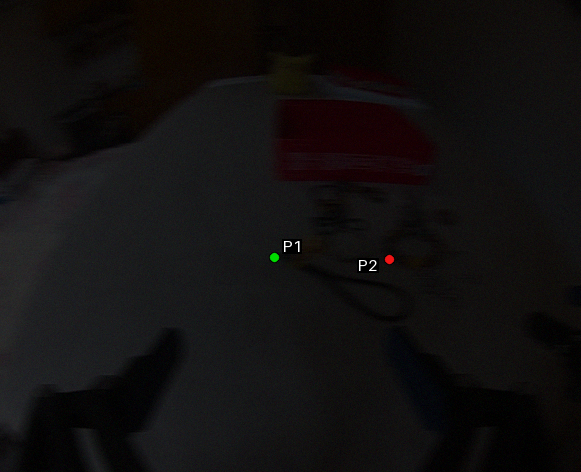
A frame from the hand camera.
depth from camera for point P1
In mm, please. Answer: About 268 millimetres.
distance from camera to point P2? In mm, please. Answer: About 265 millimetres.
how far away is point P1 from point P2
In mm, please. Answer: About 128 millimetres.
